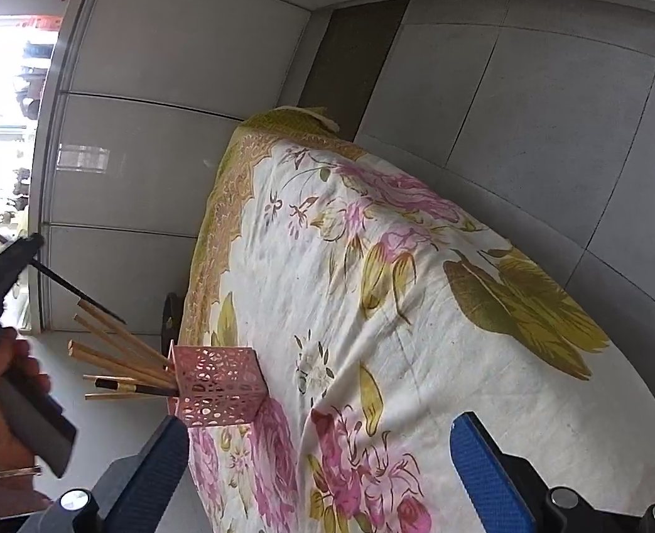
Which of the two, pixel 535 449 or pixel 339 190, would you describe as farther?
pixel 339 190

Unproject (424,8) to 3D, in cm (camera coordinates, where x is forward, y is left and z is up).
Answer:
(71.6, -21.7, 59.1)

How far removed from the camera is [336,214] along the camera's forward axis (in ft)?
1.06

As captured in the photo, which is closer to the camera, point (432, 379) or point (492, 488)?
point (492, 488)

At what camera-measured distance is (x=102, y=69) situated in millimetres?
842

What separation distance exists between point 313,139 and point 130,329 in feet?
3.53

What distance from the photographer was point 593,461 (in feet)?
0.39

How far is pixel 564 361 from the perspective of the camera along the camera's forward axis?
0.17 metres

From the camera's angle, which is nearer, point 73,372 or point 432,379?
point 432,379

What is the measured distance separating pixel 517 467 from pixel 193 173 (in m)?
1.18

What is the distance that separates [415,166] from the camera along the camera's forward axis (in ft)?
2.34

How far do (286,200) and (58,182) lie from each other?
0.92 m

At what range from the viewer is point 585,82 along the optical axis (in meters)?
0.41

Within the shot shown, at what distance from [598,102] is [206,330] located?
27.38 inches

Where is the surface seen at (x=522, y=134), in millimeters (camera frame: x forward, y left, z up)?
(508, -291, 207)

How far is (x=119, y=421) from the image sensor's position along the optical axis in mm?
920

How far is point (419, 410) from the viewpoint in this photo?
213 millimetres
